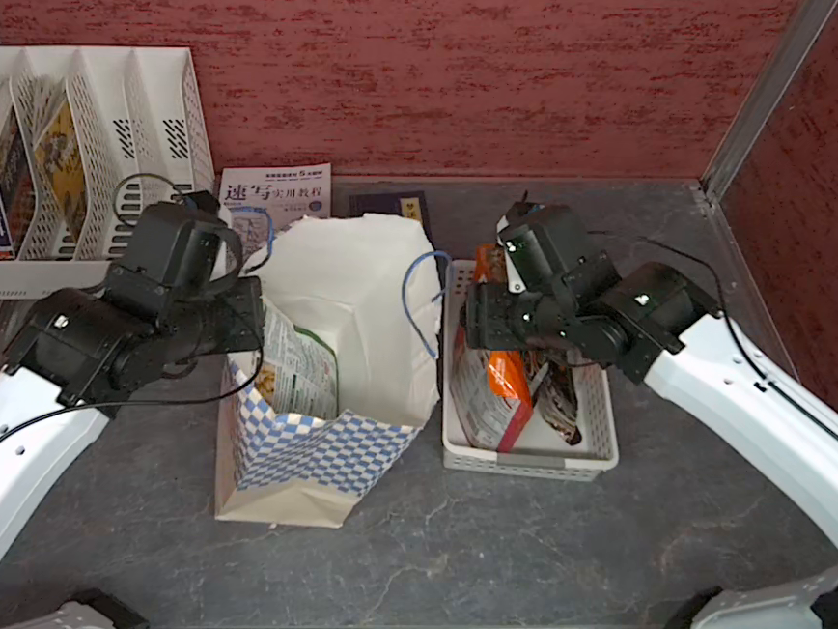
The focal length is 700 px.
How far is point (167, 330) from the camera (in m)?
0.506
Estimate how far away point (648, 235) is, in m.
1.167
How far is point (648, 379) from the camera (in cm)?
52.2
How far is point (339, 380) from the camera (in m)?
0.980
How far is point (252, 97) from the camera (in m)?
1.138
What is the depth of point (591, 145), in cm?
121.5
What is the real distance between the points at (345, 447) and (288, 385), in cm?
17.2
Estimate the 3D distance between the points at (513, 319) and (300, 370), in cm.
32.7
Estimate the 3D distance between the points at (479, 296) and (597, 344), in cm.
17.4
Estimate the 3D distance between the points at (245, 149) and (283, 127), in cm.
8.3
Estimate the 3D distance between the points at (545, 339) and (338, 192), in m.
0.660
